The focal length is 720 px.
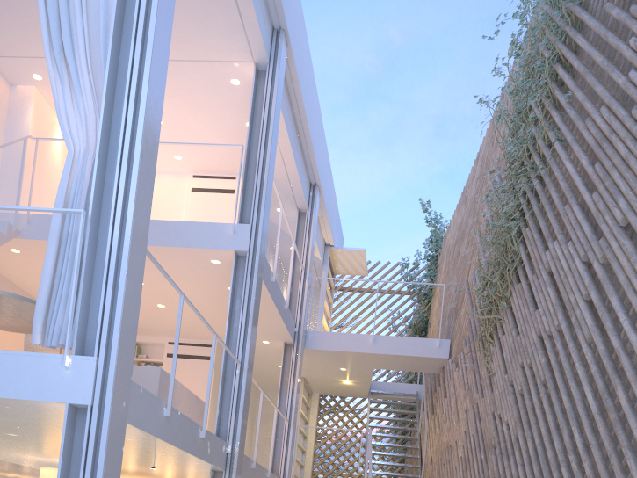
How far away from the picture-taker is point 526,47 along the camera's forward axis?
17.0ft

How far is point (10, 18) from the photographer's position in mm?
4984

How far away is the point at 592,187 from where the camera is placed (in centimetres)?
323

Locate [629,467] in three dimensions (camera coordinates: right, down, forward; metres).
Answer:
(0.92, 0.64, 2.04)

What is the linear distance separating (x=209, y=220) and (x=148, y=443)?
10.4 ft

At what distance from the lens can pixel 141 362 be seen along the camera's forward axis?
6526 millimetres

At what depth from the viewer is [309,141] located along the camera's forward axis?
20.5ft

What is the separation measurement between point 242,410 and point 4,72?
9.32 ft

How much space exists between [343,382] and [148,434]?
466cm

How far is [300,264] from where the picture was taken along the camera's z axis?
21.8 feet

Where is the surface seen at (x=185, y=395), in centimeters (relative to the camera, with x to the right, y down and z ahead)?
(-82, 92, 445)

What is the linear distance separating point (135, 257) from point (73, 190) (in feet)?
1.30

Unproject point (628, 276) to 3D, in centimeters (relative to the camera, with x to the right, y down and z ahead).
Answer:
(99, 12, 242)

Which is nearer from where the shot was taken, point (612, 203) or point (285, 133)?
point (612, 203)

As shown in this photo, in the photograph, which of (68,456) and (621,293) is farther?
(621,293)

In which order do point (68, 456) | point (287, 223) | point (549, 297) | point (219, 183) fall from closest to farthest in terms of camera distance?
point (68, 456) < point (549, 297) < point (287, 223) < point (219, 183)

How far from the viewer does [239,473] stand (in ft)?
13.6

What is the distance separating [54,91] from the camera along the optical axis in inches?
118

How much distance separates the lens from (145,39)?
115 inches

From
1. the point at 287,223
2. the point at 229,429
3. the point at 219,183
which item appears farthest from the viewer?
the point at 219,183

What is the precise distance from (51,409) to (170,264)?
2.41 meters

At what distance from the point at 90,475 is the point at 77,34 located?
163cm

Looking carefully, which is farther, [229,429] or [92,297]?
[229,429]
